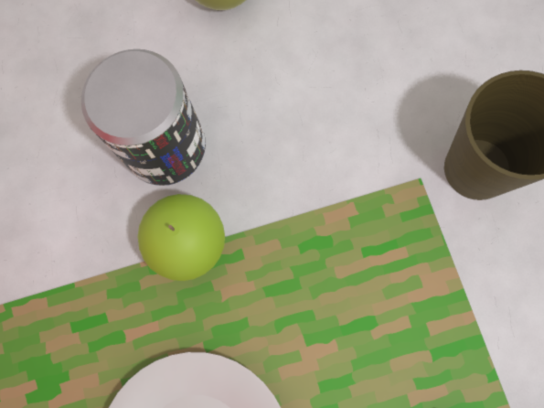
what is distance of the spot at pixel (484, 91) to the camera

~38.9cm

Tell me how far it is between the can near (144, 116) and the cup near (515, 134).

~28.9cm

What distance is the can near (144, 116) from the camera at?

~37.6cm

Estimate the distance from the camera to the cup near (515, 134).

~44.6cm

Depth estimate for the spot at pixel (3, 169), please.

~48.9cm

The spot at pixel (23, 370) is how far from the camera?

~44.3cm

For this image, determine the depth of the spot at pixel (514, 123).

~43.6cm

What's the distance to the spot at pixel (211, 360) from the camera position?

~42.6cm

